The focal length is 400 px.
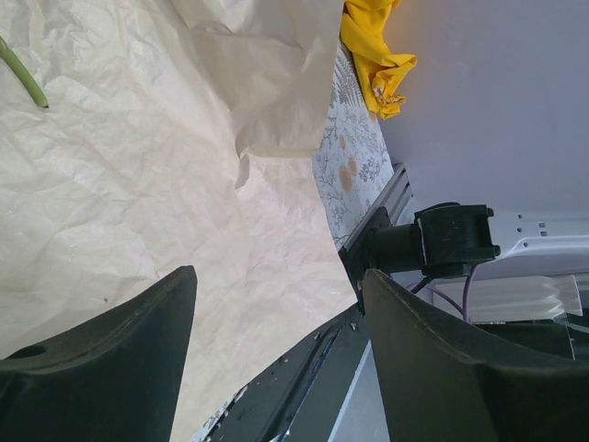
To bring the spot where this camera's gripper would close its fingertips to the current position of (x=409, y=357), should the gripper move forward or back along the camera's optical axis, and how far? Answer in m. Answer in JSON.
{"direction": "back", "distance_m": 0.054}

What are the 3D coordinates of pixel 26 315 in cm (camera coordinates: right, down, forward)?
(-12.1, 4.3, 17.4)

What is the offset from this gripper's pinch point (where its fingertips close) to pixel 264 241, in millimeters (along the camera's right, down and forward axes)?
(-21, -2, 193)

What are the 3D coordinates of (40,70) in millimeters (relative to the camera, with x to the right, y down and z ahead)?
(-131, -78, 201)

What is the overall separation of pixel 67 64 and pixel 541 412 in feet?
0.817

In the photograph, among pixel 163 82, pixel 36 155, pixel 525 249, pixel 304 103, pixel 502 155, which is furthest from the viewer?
pixel 502 155

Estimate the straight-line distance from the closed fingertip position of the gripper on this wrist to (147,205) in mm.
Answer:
136

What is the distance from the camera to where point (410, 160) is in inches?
31.66

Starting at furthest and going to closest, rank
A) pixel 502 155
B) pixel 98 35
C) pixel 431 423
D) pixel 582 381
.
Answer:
pixel 502 155, pixel 98 35, pixel 431 423, pixel 582 381

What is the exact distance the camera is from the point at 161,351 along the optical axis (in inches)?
4.13

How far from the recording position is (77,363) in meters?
0.063

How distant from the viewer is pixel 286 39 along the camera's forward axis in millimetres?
273

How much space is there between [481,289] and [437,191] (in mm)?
209

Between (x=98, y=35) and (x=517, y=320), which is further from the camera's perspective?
(x=517, y=320)

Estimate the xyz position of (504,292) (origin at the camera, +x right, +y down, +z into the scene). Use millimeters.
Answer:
(393, 133, 739)

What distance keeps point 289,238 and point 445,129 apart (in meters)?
0.524

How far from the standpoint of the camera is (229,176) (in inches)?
12.75

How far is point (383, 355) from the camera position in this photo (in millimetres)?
119

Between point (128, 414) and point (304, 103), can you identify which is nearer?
point (128, 414)

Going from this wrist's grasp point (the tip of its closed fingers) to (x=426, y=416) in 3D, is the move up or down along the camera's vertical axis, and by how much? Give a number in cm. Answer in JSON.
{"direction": "down", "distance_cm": 2.2}

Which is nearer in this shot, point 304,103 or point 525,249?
point 304,103

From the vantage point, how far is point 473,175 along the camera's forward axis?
0.772 metres

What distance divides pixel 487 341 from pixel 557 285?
0.762 meters

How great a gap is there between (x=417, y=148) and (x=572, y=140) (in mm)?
259

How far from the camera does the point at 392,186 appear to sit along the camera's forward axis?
27.90 inches

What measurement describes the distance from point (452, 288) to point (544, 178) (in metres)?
0.263

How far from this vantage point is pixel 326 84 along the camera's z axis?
28.9cm
